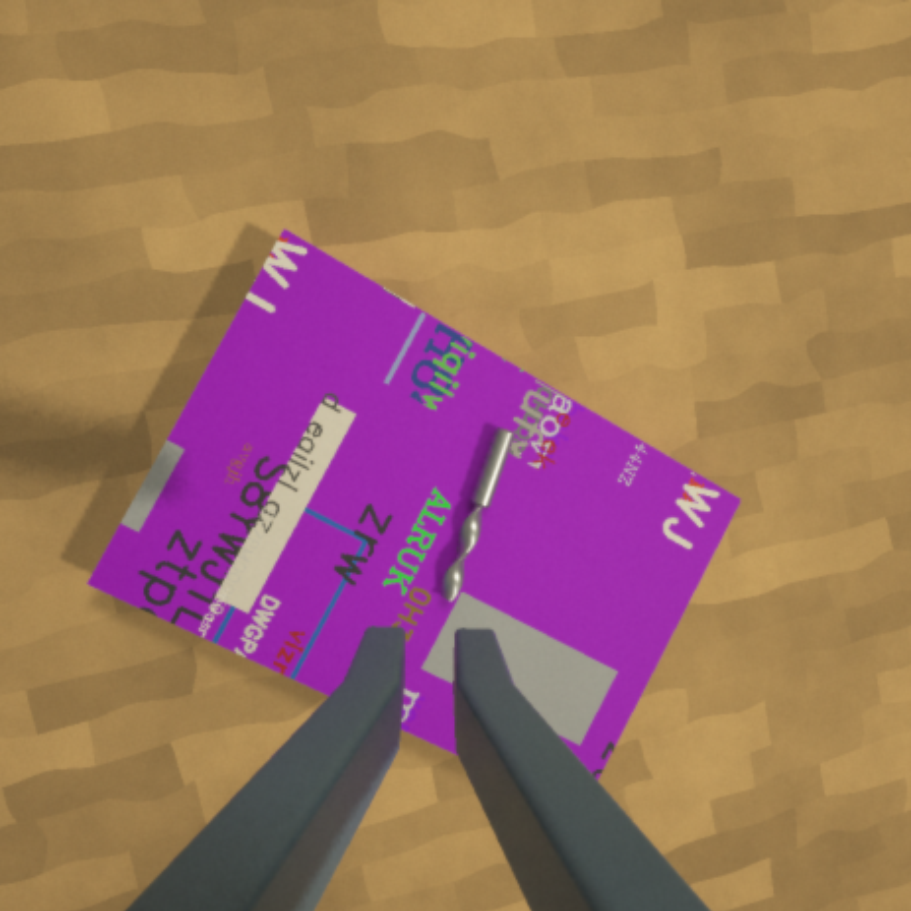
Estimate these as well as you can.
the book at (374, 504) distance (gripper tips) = 117 mm.
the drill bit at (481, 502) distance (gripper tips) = 117 mm.
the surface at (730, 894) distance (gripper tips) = 268 mm.
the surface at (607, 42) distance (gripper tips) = 272 mm.
